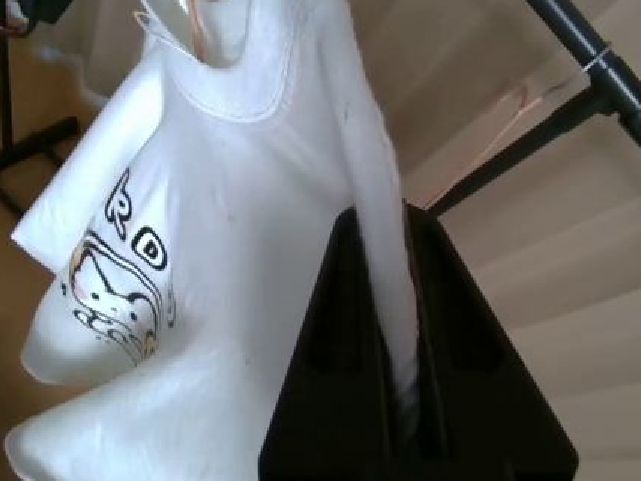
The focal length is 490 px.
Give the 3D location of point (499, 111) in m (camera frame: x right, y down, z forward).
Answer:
(0.264, -0.189, 0.698)

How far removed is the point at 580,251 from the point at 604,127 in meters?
0.215

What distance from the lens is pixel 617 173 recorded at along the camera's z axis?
0.622 meters

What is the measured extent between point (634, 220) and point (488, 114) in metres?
0.252

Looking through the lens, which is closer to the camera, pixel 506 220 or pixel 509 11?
pixel 509 11

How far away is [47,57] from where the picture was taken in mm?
1341

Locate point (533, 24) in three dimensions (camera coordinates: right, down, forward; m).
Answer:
(0.264, -0.266, 0.580)

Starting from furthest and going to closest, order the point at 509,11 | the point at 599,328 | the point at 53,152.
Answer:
the point at 53,152, the point at 599,328, the point at 509,11

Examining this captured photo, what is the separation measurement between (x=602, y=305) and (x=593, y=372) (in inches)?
6.96

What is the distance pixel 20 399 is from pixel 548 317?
1080 millimetres

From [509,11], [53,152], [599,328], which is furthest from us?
[53,152]

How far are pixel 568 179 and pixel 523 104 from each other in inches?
4.97

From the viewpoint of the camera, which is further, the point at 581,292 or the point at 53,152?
the point at 53,152

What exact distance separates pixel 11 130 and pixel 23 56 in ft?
0.747

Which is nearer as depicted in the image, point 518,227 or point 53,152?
point 518,227

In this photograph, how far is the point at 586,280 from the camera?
2.467 ft

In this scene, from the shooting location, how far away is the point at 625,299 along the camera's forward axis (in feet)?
2.376

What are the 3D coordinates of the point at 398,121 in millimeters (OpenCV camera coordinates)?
(135, -203, 820)

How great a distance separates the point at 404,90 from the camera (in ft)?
2.545

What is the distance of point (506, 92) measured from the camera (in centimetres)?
66.8

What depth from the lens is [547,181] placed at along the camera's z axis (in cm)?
69.9

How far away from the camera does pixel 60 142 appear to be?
50.45 inches

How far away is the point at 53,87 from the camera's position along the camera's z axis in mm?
1317
